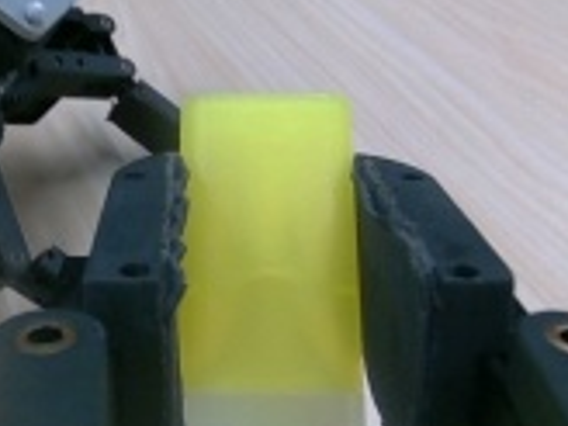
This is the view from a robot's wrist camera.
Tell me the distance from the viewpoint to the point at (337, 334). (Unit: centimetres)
The point at (337, 334) sits 9.9 cm from the camera.
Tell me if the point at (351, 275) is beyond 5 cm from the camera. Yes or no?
yes
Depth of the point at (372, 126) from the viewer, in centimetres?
Looking through the camera, the point at (372, 126) is about 35.1 cm away.
